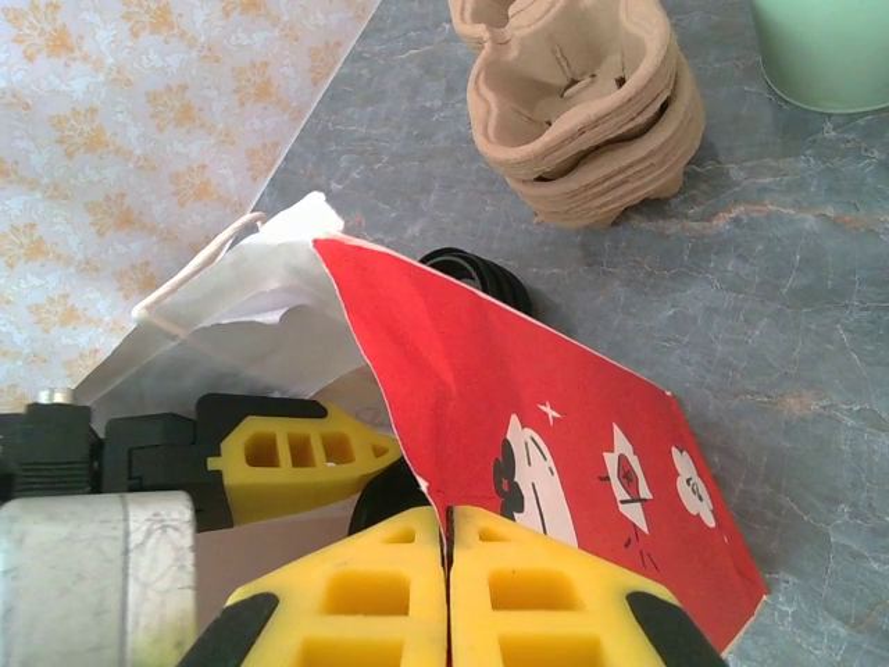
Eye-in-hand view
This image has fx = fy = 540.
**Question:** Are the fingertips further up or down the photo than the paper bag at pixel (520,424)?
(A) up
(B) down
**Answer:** (B) down

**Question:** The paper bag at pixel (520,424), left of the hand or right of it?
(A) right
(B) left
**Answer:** (A) right

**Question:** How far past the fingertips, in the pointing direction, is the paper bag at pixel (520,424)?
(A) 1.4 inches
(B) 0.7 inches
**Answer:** (A) 1.4 inches

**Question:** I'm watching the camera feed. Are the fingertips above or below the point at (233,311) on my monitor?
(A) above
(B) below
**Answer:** (B) below

